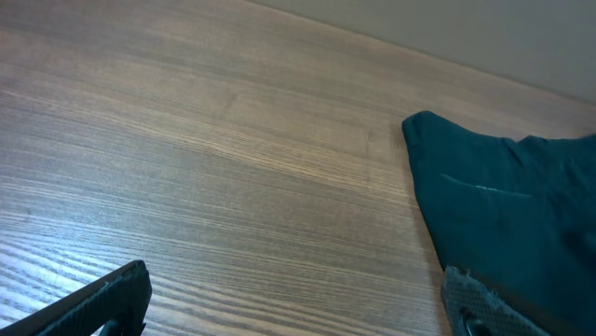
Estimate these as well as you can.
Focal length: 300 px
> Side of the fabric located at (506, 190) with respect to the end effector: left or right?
Right
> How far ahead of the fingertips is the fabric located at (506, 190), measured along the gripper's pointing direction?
Roughly 8.7 inches
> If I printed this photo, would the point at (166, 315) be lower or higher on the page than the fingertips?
Lower
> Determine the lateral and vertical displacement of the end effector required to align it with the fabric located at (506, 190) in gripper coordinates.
9.2 inches right, 3.9 inches down
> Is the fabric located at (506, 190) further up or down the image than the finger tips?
Up
